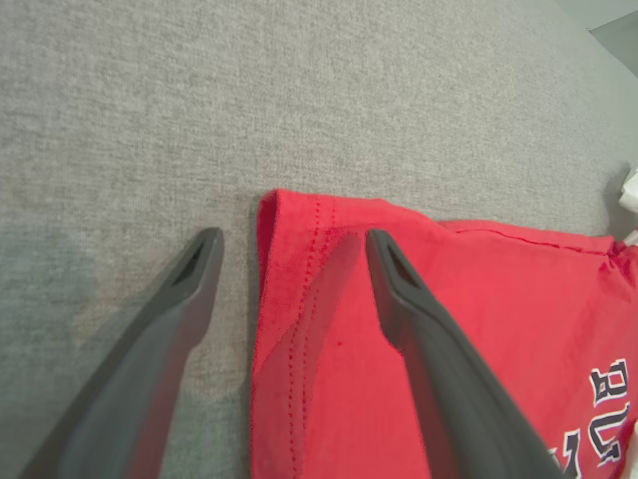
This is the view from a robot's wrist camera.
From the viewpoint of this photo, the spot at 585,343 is 225 millimeters away.
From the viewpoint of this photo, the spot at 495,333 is 172 millimeters away.
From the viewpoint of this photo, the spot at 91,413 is 55 millimeters away.
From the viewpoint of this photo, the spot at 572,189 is 243 millimeters away.
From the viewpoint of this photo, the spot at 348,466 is 120 millimeters away.
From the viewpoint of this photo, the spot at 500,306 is 176 millimeters away.
